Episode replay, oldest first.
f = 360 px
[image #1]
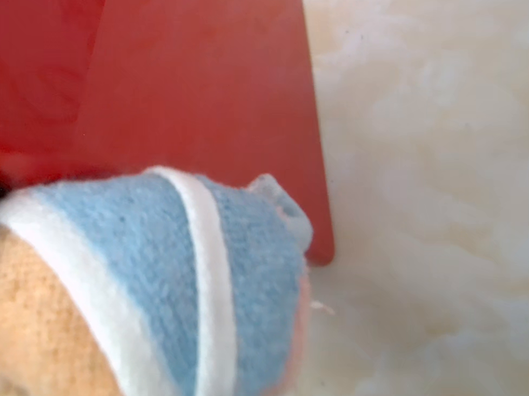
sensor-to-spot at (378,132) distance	18.3 cm
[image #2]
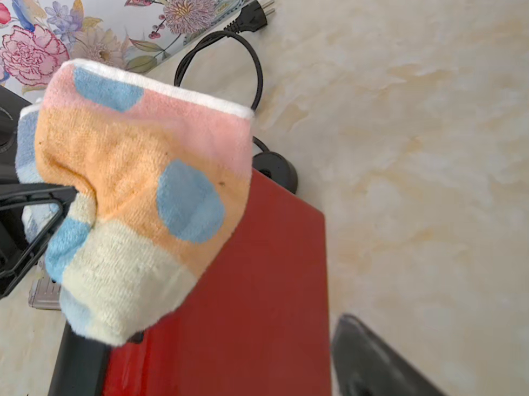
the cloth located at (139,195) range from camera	17.0 cm
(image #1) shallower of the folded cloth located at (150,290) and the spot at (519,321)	The folded cloth located at (150,290)
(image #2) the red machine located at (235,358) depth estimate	24.5 cm
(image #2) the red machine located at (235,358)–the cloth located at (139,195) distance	12.4 cm
